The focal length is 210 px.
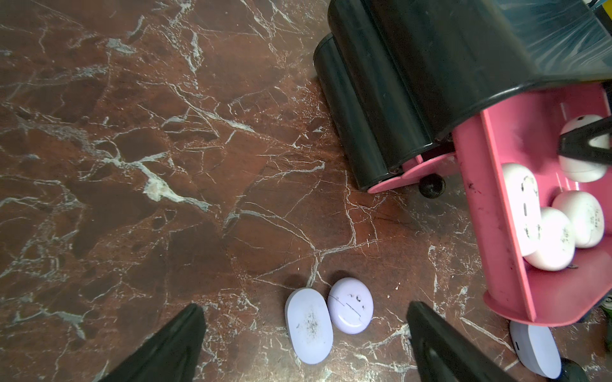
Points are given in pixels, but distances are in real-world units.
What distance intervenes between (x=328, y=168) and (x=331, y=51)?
14.0 cm

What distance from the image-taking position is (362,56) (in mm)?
217

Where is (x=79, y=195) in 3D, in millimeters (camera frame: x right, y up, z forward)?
(-216, -5, 204)

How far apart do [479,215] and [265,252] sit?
19.2 cm

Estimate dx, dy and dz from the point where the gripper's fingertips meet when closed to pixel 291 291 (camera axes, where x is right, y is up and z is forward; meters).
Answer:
(-0.015, -0.050, 0.131)

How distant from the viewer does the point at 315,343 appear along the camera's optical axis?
0.194m

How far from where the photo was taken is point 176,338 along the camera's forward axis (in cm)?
7.5

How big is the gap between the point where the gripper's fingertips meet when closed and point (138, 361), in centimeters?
5.9

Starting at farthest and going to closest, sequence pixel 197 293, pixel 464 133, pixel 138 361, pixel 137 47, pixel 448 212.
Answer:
pixel 448 212, pixel 137 47, pixel 197 293, pixel 464 133, pixel 138 361

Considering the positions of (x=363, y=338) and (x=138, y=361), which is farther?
(x=363, y=338)

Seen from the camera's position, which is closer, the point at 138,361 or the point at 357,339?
the point at 138,361

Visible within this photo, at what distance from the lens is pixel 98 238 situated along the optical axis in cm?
19.8

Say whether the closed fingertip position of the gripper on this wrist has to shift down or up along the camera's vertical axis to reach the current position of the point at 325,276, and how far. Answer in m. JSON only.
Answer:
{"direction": "down", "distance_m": 0.041}

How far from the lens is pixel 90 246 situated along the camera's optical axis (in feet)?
0.637

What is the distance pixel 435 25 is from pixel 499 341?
0.352 m

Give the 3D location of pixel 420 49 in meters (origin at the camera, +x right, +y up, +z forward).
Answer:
(0.086, 0.098, 0.160)

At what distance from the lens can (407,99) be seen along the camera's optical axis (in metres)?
0.190

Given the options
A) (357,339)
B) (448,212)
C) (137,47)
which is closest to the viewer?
(357,339)

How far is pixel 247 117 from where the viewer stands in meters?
0.277

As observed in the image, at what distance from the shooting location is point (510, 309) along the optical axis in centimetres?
15.0

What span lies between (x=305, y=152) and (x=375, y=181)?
9.7 centimetres

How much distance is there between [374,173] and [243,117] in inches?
6.90

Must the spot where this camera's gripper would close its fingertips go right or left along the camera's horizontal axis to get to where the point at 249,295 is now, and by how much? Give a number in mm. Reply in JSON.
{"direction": "left", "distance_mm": 57}

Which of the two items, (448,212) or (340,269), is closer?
(340,269)

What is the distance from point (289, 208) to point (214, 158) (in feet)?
0.335

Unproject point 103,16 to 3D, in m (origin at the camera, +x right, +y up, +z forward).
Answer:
(-0.253, 0.204, 0.267)

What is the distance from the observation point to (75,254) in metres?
0.190
